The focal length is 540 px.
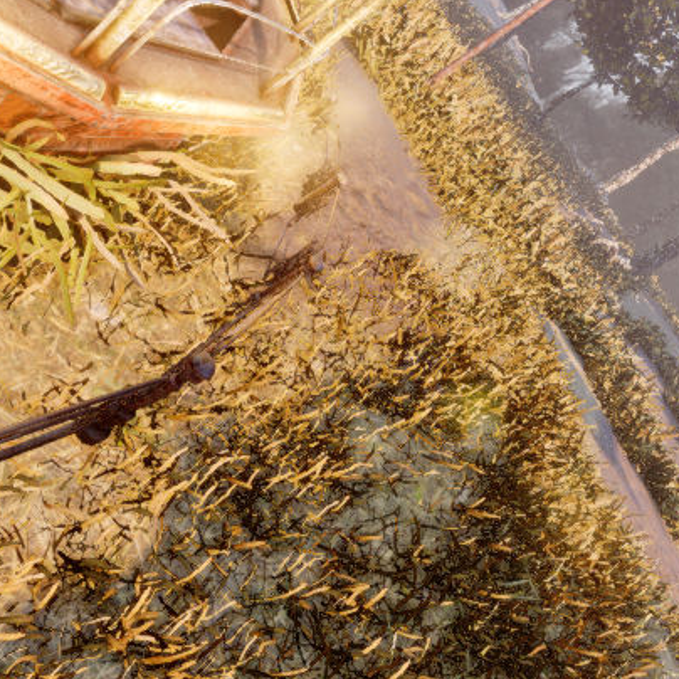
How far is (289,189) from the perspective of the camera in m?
6.67

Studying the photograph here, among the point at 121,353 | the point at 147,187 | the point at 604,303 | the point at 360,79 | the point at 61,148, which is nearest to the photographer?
the point at 61,148

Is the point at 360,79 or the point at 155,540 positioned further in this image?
the point at 360,79

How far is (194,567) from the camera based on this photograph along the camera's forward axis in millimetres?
3962

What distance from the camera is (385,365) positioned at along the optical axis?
5.99m

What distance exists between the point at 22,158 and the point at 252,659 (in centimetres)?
351

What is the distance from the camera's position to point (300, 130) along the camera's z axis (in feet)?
23.9

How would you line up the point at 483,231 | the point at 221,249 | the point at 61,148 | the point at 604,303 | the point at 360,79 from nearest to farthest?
the point at 61,148 → the point at 221,249 → the point at 360,79 → the point at 483,231 → the point at 604,303

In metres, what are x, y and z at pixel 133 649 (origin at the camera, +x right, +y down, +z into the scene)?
(-1.23, 1.82, 3.47)

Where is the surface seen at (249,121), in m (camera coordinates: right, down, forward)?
(-0.69, -1.69, 3.97)

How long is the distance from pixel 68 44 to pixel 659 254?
1667 inches

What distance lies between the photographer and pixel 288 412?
4.82m

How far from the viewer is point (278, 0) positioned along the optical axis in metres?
5.99

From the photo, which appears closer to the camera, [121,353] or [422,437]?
[121,353]

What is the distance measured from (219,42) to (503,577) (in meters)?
6.44

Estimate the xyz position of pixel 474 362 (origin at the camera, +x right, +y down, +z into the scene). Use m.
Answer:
(1.71, 0.25, 6.89)

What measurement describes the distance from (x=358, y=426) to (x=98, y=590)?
2848mm

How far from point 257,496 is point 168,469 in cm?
68

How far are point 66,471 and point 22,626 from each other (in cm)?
88

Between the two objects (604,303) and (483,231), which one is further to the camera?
(604,303)

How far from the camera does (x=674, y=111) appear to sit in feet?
117

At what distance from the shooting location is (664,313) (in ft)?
147

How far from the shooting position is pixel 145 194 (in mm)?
5214
